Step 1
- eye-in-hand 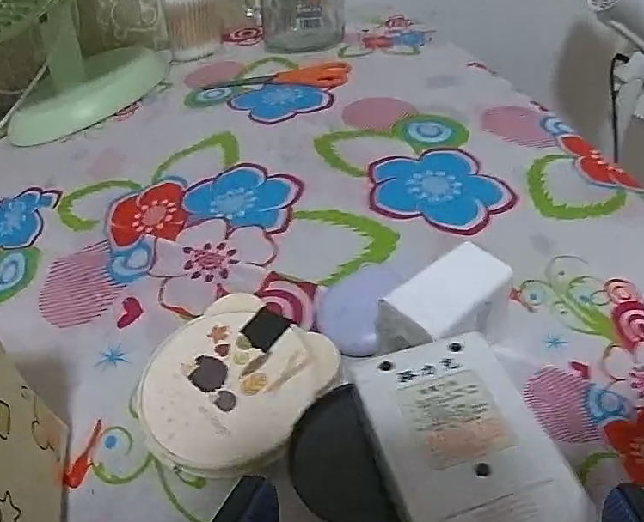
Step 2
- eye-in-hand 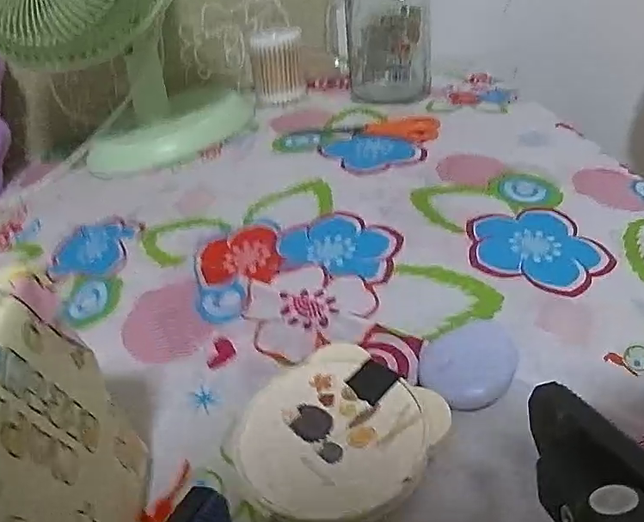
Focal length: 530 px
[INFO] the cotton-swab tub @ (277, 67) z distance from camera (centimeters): 51.8
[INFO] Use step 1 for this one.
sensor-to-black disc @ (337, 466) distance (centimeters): 15.7
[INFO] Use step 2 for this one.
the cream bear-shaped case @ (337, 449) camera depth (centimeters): 17.9
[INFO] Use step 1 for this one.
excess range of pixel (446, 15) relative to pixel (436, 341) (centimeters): 47.6
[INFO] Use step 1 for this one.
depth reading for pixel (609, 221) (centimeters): 25.6
